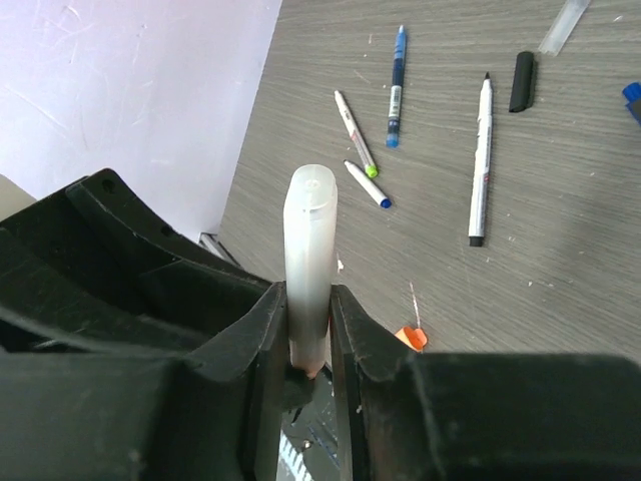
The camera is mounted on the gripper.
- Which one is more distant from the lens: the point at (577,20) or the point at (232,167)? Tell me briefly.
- The point at (232,167), it's more distant.
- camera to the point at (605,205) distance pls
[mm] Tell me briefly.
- It's 234 millimetres away.
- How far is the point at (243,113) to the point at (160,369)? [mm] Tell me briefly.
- Somewhere around 710 millimetres.
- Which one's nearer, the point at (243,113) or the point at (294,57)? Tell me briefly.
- I'd say the point at (294,57).
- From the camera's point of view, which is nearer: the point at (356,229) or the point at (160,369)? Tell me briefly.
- It looks like the point at (160,369) is nearer.
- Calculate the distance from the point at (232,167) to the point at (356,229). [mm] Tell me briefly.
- They're about 392 millimetres apart.
